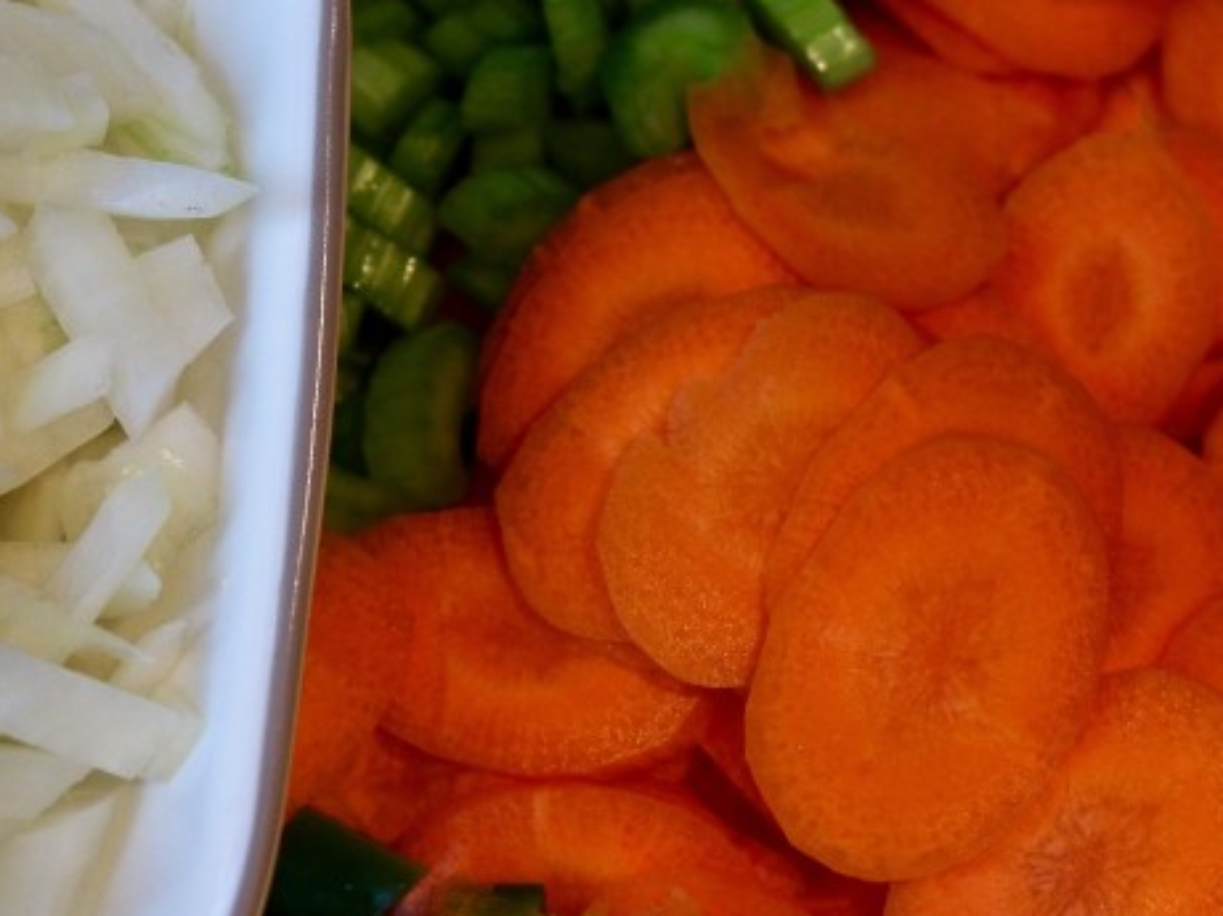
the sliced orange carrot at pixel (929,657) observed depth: 268 mm
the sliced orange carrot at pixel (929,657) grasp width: 27 mm
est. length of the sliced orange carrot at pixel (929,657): 38 mm
